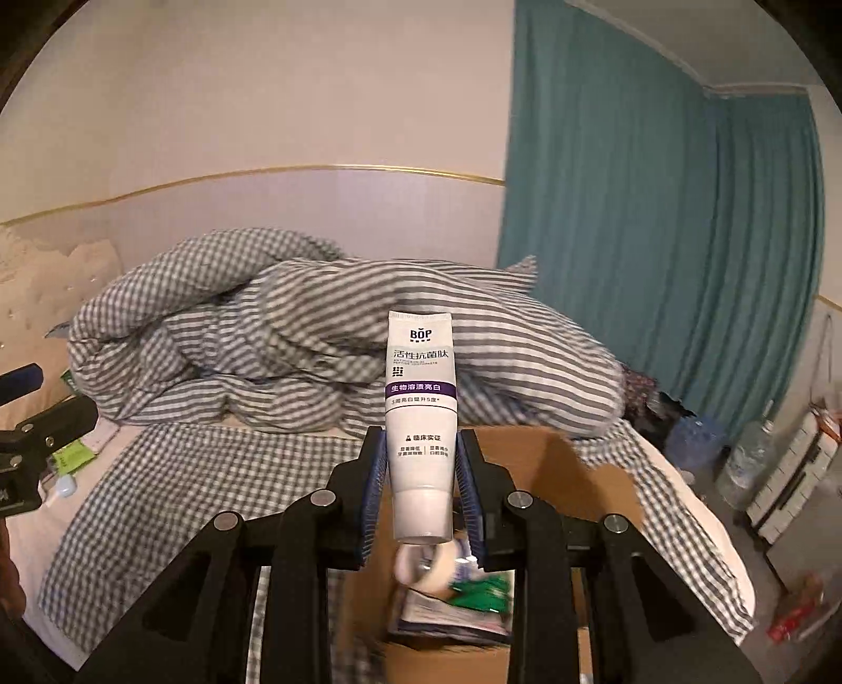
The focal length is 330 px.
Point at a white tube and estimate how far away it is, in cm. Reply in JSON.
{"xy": [419, 354], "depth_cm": 14.8}
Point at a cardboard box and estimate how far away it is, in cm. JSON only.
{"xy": [542, 461], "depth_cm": 42.5}
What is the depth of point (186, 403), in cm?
53.5
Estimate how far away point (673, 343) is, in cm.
177.6
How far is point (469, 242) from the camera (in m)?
1.358
